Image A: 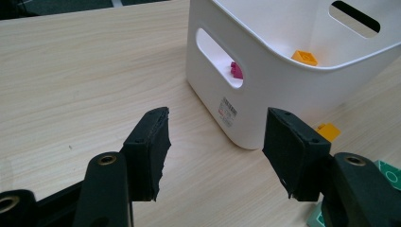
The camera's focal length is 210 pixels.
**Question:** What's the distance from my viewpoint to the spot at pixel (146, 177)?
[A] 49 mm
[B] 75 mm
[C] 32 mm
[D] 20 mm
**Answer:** B

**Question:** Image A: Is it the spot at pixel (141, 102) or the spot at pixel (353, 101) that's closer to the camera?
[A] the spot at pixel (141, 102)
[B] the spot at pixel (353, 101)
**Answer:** A

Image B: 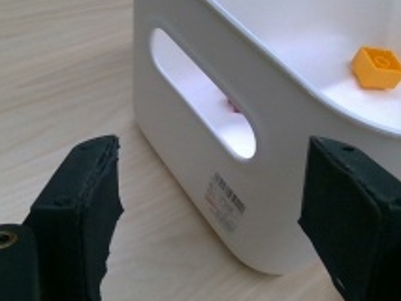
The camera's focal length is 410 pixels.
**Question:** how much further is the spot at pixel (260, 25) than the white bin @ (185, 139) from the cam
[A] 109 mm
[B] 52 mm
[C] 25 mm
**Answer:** A

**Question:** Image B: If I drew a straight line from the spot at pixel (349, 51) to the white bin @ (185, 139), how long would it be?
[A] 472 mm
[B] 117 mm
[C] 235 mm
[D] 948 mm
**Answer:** C

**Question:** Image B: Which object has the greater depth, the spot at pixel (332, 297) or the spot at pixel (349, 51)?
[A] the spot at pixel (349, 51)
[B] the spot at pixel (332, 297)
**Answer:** A

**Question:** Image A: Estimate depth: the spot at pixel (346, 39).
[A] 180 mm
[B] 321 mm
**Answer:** B

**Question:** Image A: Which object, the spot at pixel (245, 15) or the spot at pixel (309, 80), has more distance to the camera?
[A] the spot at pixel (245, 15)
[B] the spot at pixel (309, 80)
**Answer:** A

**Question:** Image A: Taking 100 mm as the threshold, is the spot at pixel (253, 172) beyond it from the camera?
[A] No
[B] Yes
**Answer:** B

